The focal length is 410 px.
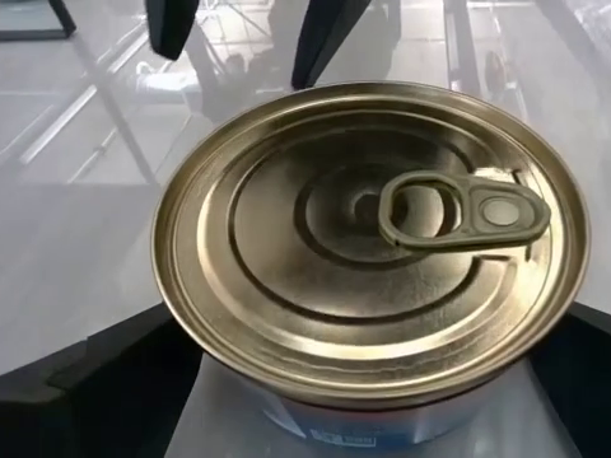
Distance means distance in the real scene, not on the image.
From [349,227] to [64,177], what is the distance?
13.0 cm

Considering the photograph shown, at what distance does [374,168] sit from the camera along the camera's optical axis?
91 millimetres

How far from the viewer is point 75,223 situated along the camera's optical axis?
145 mm

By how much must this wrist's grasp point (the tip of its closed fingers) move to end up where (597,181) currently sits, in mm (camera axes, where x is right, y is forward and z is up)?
(79, 20, 36)

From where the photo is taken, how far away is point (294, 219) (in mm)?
85

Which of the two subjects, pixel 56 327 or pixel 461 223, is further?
pixel 56 327

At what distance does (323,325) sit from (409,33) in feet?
0.62

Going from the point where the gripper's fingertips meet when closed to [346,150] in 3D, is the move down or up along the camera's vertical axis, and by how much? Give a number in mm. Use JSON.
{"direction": "up", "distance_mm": 38}

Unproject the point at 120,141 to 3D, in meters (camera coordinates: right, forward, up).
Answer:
(-0.076, 0.173, 0.036)

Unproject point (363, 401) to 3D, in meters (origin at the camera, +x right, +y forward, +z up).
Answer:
(0.009, 0.061, -0.026)

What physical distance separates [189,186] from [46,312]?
68mm

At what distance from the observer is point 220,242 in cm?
8.2

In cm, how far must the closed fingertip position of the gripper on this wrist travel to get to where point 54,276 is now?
9.7

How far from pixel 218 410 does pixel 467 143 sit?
0.09 m

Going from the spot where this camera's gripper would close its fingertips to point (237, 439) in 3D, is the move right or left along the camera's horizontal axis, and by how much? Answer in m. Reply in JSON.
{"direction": "left", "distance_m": 0.032}

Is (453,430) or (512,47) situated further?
(512,47)

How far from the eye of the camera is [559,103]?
0.516ft

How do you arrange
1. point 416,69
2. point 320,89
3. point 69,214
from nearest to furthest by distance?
point 320,89 < point 69,214 < point 416,69

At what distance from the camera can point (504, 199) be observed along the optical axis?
75 millimetres

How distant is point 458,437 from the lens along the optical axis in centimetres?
9.0

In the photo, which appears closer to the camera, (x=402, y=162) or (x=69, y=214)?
(x=402, y=162)

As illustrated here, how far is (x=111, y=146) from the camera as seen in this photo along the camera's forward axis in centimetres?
17.2

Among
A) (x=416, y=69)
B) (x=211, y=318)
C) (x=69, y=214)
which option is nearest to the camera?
(x=211, y=318)

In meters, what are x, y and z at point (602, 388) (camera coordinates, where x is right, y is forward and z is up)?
(0.057, 0.075, -0.031)

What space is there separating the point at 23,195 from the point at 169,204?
4.11 inches

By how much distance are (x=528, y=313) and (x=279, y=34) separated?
205 millimetres

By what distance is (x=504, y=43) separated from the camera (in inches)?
7.56
